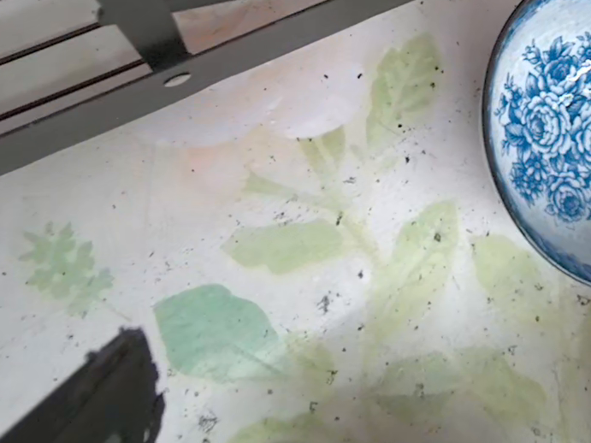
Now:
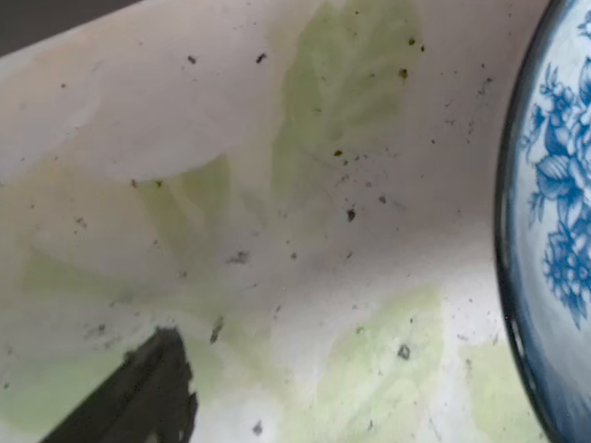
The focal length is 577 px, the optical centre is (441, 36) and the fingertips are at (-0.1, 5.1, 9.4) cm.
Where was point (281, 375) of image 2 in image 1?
[372, 245]
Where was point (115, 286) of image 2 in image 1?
[289, 192]
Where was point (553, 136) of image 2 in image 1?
[513, 113]
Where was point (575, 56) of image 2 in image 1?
[522, 70]
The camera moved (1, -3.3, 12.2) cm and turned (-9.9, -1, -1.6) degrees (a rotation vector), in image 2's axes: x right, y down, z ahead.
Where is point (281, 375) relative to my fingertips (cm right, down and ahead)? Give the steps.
Match in image 1: (372, 245)
Lens distortion: small
With the camera's turn undone = (372, 245) rotated by (9.9, 1, 1.6) degrees = (381, 136)
Disparity in y = 136 - 375 = -239 px
Pixels from centre = 136 - 36 = 100 px
Depth = (focal length * move down - pixels from centre * move ahead) / disparity = (577 * (-3.3) - 100 * 12.2) / (-239) = (-1904.1 - 1220) / (-239) = -3124.1 / (-239) = 13.1 cm
Right of the camera ~ -3.6 cm
Down from the camera ~ 7.2 cm
Offset = (right, down, depth) - fingertips = (-3.6, 7.2, 13.1) - (-0.1, 5.1, 9.4) = (-3.5, 2.1, 3.7) cm
Is that point where the fingertips would close? no
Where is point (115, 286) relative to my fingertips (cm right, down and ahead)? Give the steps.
Match in image 1: (289, 192)
Lens distortion: small
With the camera's turn undone = (289, 192) rotated by (9.9, 1, 1.6) degrees = (301, 84)
Disparity in y = 84 - 286 = -202 px
Pixels from centre = 84 - 36 = 48 px
Depth = (focal length * move down - pixels from centre * move ahead) / disparity = (577 * (-3.3) - 48 * 12.2) / (-202) = (-1904.1 - 585.6) / (-202) = -2489.7 / (-202) = 12.3 cm
Right of the camera ~ -6.9 cm
Down from the camera ~ 5.0 cm
Offset = (right, down, depth) - fingertips = (-6.9, 5.0, 12.3) - (-0.1, 5.1, 9.4) = (-6.8, -0.1, 2.9) cm
Is that point where the fingertips would close? no
